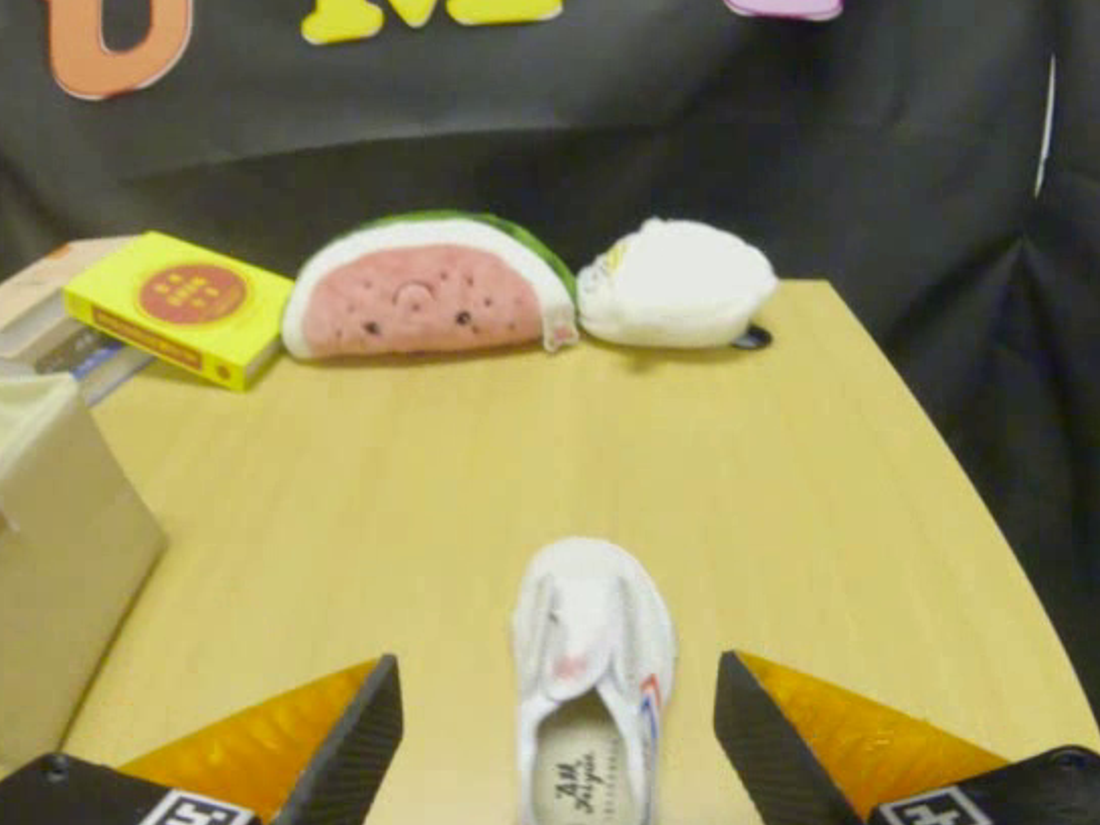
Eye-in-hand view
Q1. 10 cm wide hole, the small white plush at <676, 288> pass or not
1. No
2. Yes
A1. 1

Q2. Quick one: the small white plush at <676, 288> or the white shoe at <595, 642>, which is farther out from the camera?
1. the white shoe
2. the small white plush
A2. 2

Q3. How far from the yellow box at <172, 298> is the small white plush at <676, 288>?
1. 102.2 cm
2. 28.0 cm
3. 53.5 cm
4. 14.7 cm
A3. 3

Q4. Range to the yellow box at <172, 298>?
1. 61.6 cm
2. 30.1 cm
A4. 1

